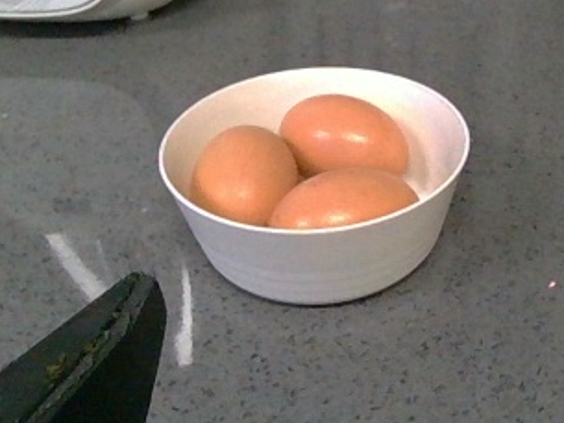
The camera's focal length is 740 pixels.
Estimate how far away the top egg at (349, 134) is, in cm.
30.9
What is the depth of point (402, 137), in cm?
31.3
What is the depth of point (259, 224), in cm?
27.2
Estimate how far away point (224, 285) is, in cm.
28.2
